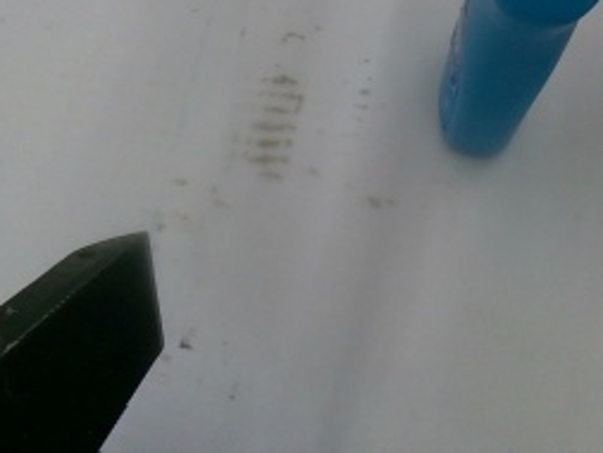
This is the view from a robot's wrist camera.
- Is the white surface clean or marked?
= Marked with dark smudges
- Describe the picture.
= A black gripper finger reaches in from the lower left over a smudged white surface, with a blue bottle at the upper right.
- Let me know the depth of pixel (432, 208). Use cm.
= 31.5
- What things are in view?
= A blue bottle and a black gripper finger are in view over a white surface with dark marks.
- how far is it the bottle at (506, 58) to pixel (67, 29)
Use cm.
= 30.9
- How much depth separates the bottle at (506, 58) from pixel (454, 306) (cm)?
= 8.6
